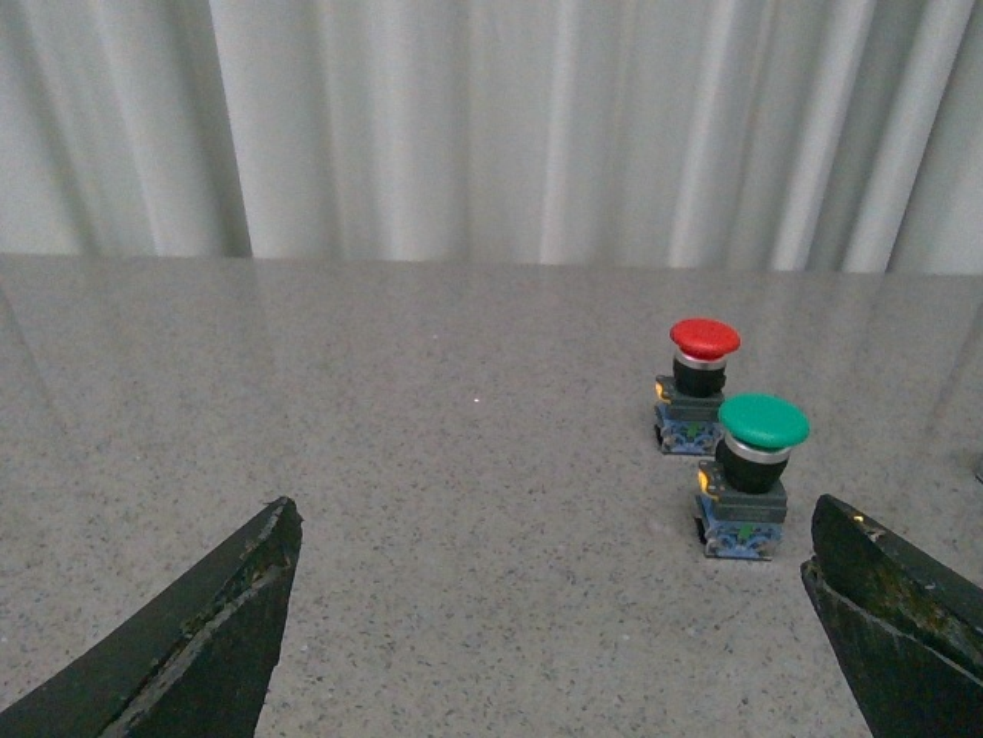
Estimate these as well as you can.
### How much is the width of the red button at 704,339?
about 3.6 centimeters

